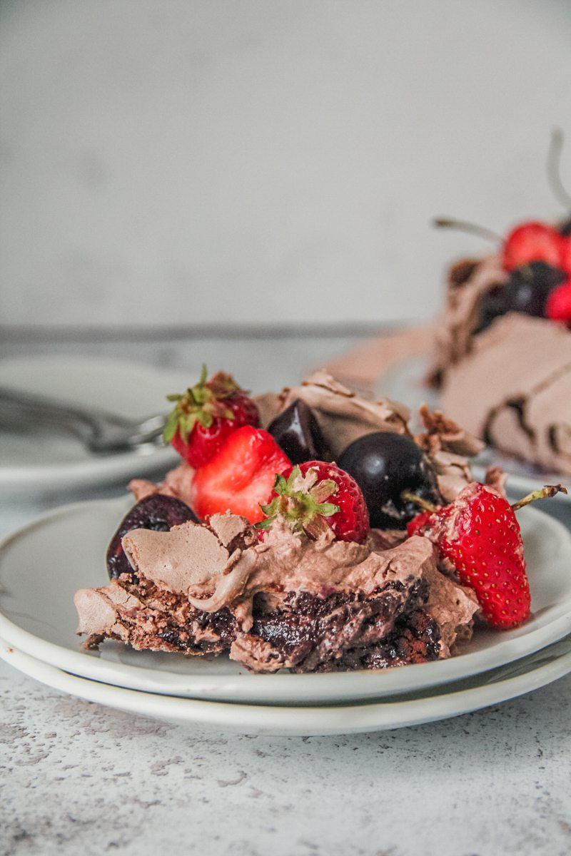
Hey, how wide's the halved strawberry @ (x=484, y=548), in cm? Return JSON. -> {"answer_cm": 3}
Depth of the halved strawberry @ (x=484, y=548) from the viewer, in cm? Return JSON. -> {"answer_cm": 36}
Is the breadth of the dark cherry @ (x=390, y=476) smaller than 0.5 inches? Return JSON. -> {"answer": false}
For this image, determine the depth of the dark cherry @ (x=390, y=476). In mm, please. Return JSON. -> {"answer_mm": 384}
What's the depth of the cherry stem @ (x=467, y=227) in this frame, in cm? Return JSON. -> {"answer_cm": 66}
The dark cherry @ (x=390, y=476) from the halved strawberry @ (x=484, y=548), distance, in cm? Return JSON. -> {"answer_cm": 4}
